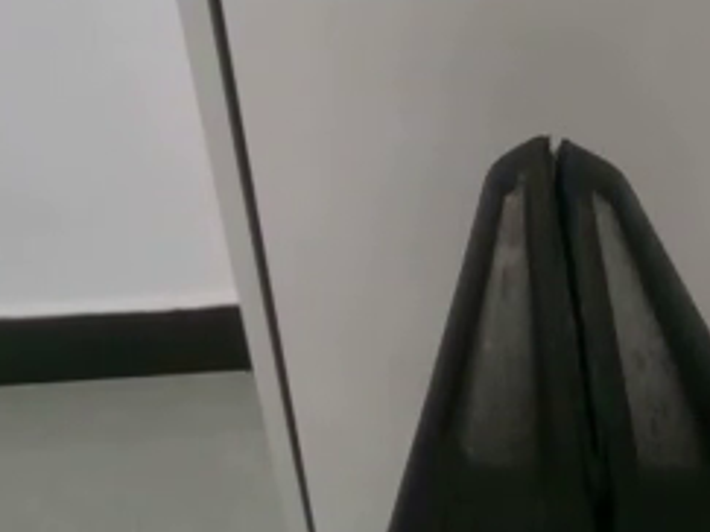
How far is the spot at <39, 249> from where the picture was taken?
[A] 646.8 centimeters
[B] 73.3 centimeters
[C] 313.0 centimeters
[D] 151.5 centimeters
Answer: B
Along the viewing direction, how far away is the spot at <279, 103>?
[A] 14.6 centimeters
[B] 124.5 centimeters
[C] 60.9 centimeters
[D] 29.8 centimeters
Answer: D
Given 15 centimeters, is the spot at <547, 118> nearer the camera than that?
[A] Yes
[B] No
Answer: B
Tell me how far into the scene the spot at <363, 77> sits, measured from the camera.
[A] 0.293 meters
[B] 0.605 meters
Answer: A
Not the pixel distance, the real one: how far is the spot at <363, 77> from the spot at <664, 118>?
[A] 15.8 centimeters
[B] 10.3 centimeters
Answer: B
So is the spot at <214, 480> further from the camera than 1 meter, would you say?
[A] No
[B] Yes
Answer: A
